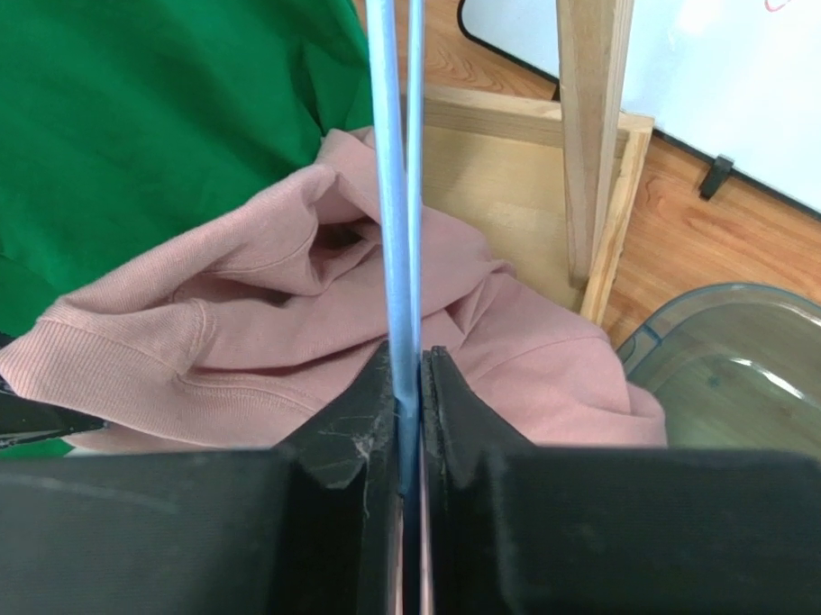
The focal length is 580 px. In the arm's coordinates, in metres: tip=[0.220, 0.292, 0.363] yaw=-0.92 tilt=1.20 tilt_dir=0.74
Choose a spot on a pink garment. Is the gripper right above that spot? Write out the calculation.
Pink garment: pixel (204, 348)
Where the gripper would land: (521, 434)
Error right in the image ≈ -0.080 m
Error up in the image ≈ 0.012 m
Image right, in the arm's axes = (cos(yaw), sin(yaw)) = (cos(-0.92), sin(-0.92)) = (0.606, -0.796)
Image up, in the arm's axes = (-sin(yaw), cos(yaw)) = (0.796, 0.606)
Move = error right × image right + error up × image up = -0.080 × (0.606, -0.796) + 0.012 × (0.796, 0.606) = (-0.039, 0.071) m
New position = tip + move = (0.220, 0.292) + (-0.039, 0.071) = (0.181, 0.363) m
Distance to move = √((-0.039)² + 0.071²) = 0.081 m
Lined up (within 0.02 m)? 0.081 ≥ 0.02, so no
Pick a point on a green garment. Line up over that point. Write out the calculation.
Green garment: pixel (84, 100)
Where the gripper would land: (521, 434)
Error right in the image ≈ -0.171 m
Error up in the image ≈ 0.140 m
Image right, in the arm's axes = (cos(yaw), sin(yaw)) = (cos(-0.92), sin(-0.92)) = (0.606, -0.796)
Image up, in the arm's axes = (-sin(yaw), cos(yaw)) = (0.796, 0.606)
Move = error right × image right + error up × image up = -0.171 × (0.606, -0.796) + 0.140 × (0.796, 0.606) = (0.008, 0.221) m
New position = tip + move = (0.220, 0.292) + (0.008, 0.221) = (0.228, 0.513) m
Distance to move = √(0.008² + 0.221²) = 0.221 m
Lined up before the move (within 0.02 m)? 0.221 ≥ 0.02, so no
